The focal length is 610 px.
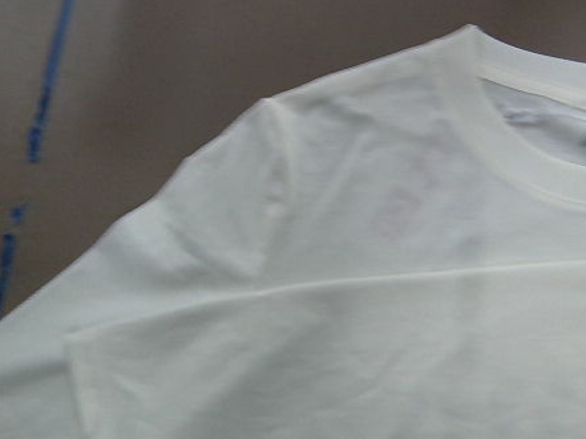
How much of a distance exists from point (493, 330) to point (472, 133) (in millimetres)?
113

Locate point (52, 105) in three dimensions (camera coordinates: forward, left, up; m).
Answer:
(0.423, 0.165, 0.078)

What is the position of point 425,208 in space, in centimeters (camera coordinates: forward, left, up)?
(35.3, -7.7, 0.6)

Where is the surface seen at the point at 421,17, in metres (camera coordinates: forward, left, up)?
(0.371, -0.080, 0.125)

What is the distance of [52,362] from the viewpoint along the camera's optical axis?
393 millimetres

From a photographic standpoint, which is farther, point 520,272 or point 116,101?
point 116,101

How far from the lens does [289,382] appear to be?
14.01 inches

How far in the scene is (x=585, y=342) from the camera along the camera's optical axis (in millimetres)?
319

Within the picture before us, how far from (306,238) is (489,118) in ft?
0.422

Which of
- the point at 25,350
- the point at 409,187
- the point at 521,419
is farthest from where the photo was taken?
the point at 25,350

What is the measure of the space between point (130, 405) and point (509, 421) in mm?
216

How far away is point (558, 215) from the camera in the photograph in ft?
1.101

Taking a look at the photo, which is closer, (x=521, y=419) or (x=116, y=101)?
(x=521, y=419)

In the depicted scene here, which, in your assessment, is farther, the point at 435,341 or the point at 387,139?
the point at 387,139

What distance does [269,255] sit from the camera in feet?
1.219

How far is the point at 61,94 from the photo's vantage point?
423 millimetres

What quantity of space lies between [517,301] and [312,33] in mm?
204

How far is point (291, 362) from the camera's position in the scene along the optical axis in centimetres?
35.8

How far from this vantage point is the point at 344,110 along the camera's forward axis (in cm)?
37.4

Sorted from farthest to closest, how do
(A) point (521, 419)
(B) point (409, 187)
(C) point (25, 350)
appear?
(C) point (25, 350), (B) point (409, 187), (A) point (521, 419)

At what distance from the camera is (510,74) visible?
35.3 cm

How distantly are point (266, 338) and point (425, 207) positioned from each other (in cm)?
12.0

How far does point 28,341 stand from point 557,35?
375 mm
